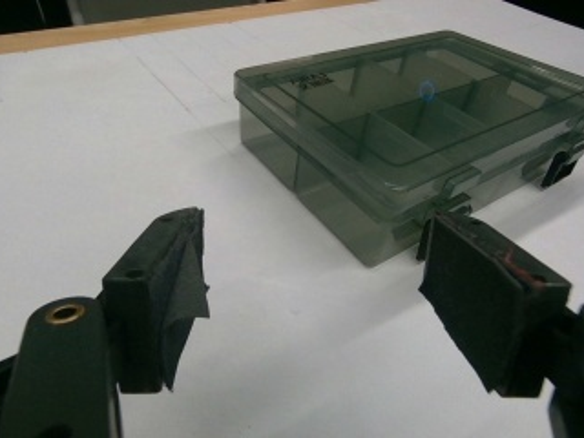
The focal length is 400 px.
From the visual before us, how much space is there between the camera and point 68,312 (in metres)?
0.067

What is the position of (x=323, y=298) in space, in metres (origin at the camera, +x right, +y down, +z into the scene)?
(0.020, 0.051, 0.258)

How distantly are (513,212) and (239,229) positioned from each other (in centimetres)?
22.8

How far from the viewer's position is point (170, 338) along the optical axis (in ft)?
0.261

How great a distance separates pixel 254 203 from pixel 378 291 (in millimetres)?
118

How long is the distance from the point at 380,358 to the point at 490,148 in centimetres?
15.0

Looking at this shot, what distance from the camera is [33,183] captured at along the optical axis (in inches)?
12.04

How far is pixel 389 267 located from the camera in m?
0.279

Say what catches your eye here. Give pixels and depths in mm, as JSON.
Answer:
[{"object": "box", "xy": [422, 128], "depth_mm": 360}]

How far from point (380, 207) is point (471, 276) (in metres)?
0.152

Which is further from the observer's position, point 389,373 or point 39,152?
point 39,152

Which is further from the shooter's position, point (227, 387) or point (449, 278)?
point (227, 387)

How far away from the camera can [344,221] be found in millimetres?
278

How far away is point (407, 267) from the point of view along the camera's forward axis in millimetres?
280

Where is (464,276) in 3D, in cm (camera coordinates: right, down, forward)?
(3.7, 1.2, 8.6)

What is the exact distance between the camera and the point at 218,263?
269 mm

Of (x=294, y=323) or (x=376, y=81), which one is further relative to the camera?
(x=376, y=81)

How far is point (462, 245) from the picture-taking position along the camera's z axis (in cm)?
8.7
